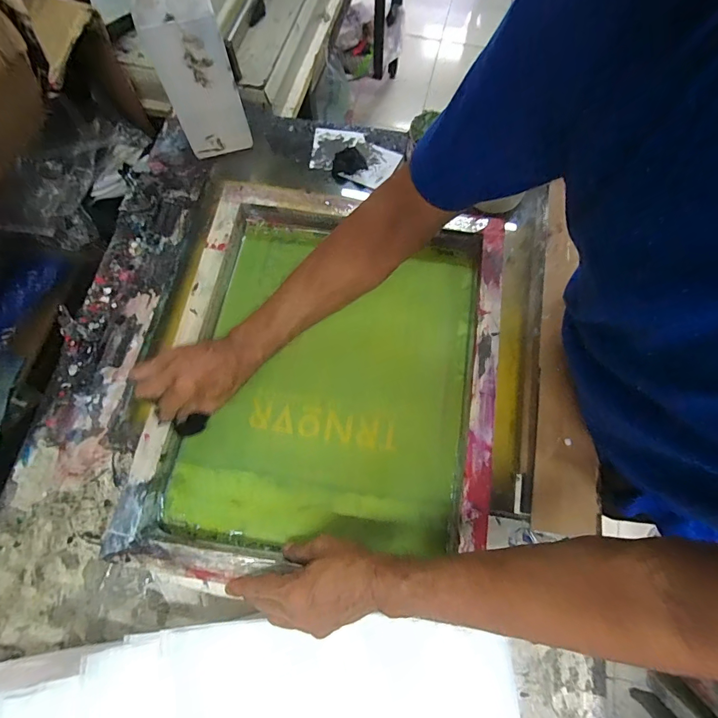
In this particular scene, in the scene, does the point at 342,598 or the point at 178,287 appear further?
the point at 178,287

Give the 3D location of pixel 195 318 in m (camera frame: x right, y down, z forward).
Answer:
(-0.210, -0.051, 0.505)

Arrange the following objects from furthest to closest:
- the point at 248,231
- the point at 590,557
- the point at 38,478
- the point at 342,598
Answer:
the point at 248,231 → the point at 38,478 → the point at 342,598 → the point at 590,557

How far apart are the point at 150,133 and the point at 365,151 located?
457 mm

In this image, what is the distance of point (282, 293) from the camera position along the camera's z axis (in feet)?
1.46

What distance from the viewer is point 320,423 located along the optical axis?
50.1cm

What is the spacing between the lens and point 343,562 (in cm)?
37.6

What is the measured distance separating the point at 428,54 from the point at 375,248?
2003 millimetres

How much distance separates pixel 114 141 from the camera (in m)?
0.71

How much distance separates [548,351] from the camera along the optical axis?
537 millimetres

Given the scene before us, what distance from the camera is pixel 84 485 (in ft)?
1.56

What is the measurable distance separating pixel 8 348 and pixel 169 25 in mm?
560

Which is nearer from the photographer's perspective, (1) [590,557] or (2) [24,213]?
(1) [590,557]

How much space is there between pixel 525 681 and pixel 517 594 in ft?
0.67

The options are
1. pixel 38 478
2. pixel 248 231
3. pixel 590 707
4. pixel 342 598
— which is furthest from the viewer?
pixel 248 231

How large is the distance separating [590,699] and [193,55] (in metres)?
0.87

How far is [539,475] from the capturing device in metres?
0.48

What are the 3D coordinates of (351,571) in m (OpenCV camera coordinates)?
(-0.007, 0.201, 0.373)

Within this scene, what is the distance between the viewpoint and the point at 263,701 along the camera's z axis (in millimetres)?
477

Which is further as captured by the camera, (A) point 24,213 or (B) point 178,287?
(A) point 24,213

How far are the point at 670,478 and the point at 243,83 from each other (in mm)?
824

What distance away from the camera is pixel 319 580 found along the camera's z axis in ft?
1.22

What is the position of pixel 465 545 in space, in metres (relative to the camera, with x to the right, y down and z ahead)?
(0.114, 0.201, 0.424)
